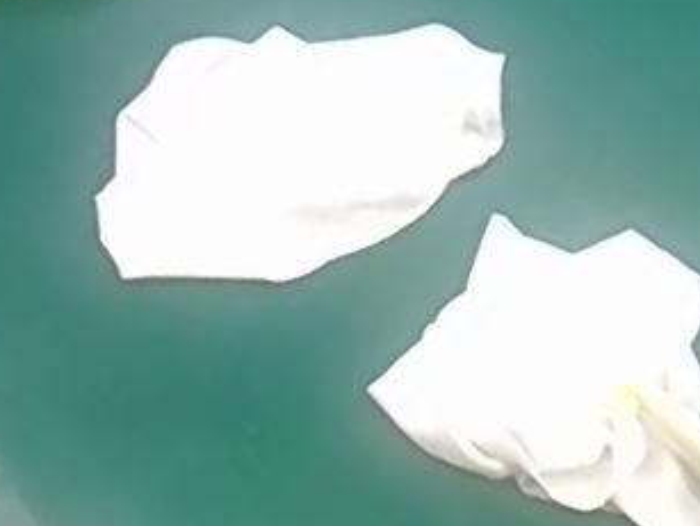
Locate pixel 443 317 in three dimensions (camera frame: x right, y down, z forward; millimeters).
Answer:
(26, 15, 357)

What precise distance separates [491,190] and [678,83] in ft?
0.260

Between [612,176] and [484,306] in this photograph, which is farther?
[612,176]

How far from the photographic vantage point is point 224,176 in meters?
0.372

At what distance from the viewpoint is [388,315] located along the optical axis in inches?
14.09

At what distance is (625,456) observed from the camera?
32.7 cm

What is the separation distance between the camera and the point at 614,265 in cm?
36.2

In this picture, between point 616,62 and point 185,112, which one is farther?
point 616,62

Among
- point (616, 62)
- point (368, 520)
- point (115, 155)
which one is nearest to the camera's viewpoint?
point (368, 520)

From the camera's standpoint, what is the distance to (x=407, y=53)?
0.395 meters

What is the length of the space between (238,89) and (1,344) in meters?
0.104

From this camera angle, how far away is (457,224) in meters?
0.374

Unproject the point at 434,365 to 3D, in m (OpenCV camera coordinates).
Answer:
(0.023, 0.028, 0.347)

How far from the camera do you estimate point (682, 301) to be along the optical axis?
34.6 centimetres

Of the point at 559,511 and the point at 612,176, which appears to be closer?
the point at 559,511

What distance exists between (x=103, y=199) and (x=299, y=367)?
0.258ft

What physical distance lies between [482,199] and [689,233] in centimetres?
6.2

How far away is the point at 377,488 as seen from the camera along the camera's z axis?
332 mm

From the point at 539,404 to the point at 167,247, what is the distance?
4.47 inches

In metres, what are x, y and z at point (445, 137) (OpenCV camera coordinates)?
(0.029, -0.038, 0.383)

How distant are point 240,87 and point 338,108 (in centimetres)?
3.0

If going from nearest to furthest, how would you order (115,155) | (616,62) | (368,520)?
(368,520) < (115,155) < (616,62)

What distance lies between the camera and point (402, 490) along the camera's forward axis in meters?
0.331
